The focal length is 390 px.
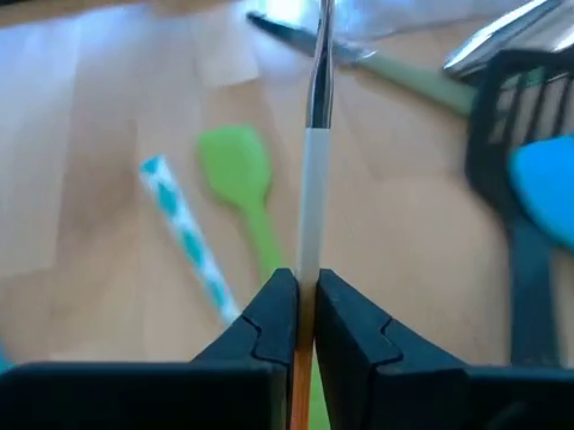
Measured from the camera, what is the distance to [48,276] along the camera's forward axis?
0.662 feet

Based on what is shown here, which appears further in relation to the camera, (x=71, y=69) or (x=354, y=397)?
(x=71, y=69)

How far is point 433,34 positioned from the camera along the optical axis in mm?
306

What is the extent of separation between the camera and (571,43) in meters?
0.272

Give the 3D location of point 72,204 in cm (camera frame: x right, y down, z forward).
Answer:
(-13.1, -0.6, 22.8)

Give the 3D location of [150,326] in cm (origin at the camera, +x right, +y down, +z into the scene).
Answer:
(-6.7, 5.5, 18.5)

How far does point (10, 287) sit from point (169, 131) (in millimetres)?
132

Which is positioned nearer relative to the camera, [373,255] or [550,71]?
[373,255]

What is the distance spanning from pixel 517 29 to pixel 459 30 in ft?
0.137

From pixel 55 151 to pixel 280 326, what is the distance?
0.249 meters

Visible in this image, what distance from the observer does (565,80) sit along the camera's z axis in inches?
9.15

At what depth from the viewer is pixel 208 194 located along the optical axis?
22.8cm

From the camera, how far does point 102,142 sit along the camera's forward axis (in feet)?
0.841

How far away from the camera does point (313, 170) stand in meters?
0.095

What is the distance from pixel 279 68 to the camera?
29.1 centimetres

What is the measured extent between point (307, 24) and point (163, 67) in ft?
0.405

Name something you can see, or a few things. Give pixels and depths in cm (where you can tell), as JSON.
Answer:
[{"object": "black slotted turner", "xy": [543, 108], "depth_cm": 23.0}, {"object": "shaft", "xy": [300, 253]}, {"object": "white-and-teal stick", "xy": [183, 239], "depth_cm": 20.5}, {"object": "thin rod-like utensil", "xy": [312, 155]}, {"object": "green spatula", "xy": [237, 179], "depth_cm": 23.2}, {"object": "orange stretch", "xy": [297, 400]}]

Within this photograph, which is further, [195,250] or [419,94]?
[419,94]
